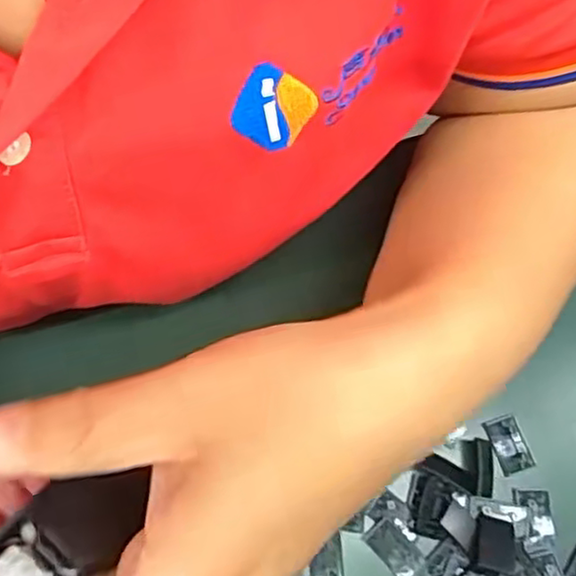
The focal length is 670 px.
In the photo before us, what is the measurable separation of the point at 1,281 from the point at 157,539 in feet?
0.356

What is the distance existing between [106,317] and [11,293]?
11.8 cm

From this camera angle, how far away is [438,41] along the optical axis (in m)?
0.218

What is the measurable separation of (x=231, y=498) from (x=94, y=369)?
0.659 ft

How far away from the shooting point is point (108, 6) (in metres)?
0.155

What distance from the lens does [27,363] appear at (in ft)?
1.093

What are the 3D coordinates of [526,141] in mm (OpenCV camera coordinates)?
(87, -55, 257)

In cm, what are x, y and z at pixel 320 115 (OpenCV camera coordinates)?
(1.0, -5.4, 21.0)

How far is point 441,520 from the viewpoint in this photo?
0.320 m

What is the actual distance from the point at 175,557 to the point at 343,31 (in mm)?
145

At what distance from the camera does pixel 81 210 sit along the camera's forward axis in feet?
0.698

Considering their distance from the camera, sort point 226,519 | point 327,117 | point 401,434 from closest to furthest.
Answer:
1. point 226,519
2. point 401,434
3. point 327,117

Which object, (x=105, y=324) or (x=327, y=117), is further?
(x=105, y=324)

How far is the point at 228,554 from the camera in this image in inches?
6.22

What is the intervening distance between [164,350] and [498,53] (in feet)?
0.689

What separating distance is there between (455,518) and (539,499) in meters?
0.043

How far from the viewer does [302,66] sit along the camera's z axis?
0.196 metres

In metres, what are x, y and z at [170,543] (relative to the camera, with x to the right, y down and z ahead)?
(-0.028, 0.059, 0.160)

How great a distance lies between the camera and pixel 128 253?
0.227m

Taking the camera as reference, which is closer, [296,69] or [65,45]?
[65,45]

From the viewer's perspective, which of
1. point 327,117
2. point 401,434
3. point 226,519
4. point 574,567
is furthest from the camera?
point 574,567

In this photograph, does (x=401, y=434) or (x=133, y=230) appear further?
(x=133, y=230)

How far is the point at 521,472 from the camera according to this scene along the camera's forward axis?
1.103ft
